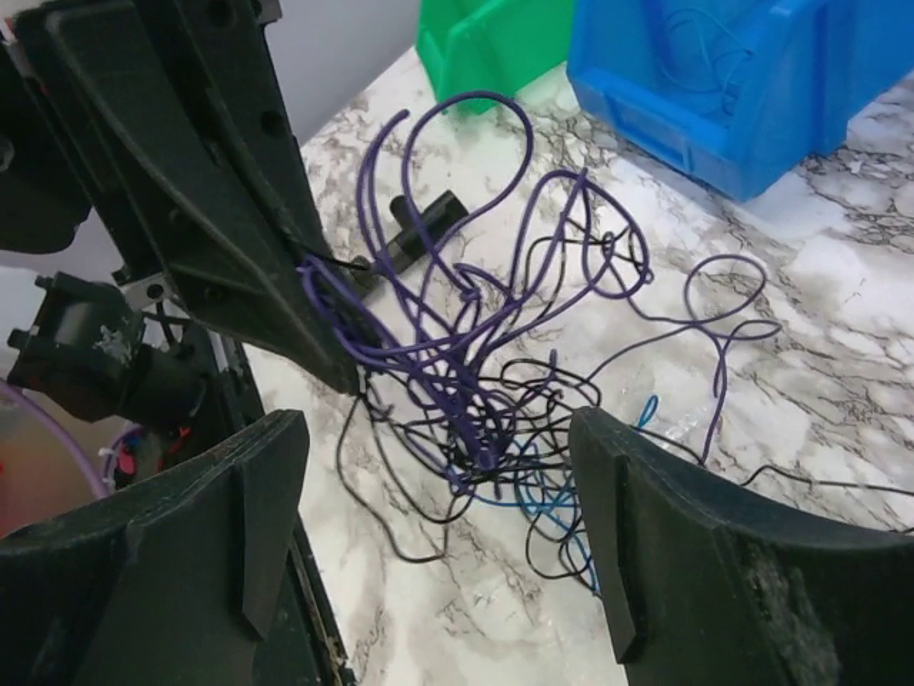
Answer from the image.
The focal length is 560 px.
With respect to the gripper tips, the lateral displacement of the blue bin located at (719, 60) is 7.4 inches right.
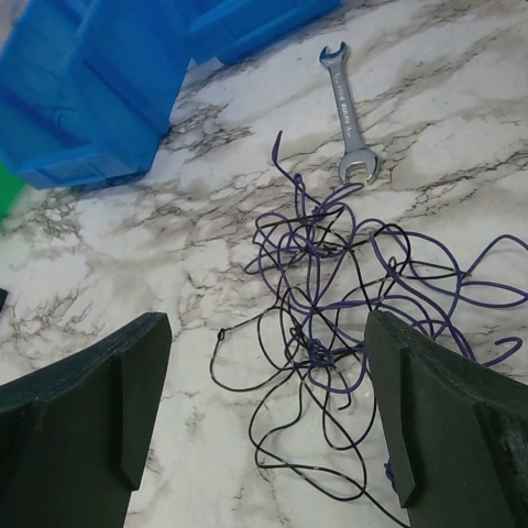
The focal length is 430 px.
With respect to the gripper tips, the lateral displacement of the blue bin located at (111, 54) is 5.5 inches left.
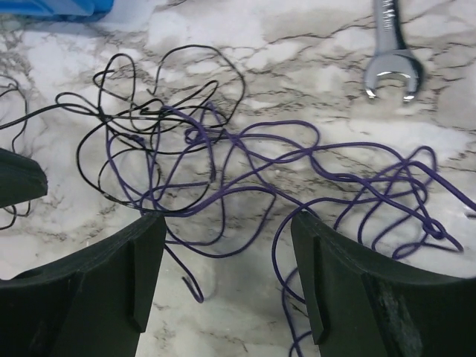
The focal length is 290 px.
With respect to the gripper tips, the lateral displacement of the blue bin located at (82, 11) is 4.1 inches left.
